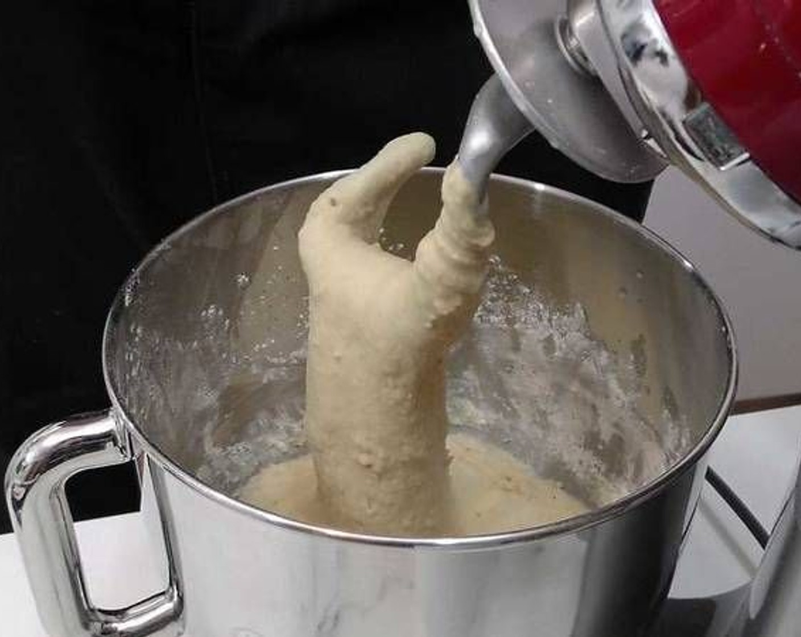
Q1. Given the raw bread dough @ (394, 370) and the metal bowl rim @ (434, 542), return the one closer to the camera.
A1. the metal bowl rim

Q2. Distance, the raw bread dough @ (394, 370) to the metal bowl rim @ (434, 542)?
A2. 132 mm

